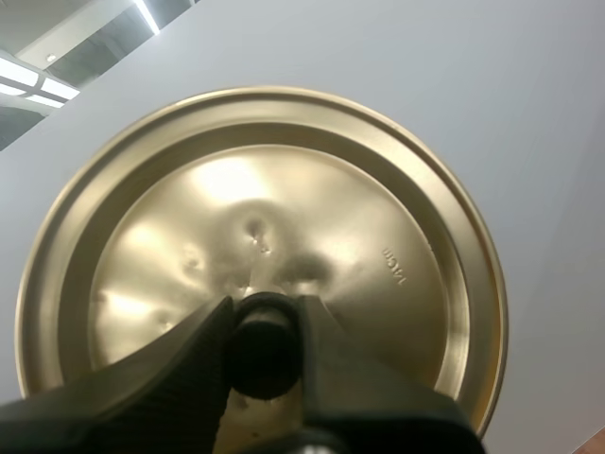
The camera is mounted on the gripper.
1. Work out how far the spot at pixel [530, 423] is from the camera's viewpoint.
53.7 centimetres
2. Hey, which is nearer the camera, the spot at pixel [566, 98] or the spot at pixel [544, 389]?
the spot at pixel [566, 98]
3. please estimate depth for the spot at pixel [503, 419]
52.4 centimetres
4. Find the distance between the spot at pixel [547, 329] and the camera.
50.5 centimetres
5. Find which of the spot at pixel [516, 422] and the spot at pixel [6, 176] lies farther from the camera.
the spot at pixel [516, 422]
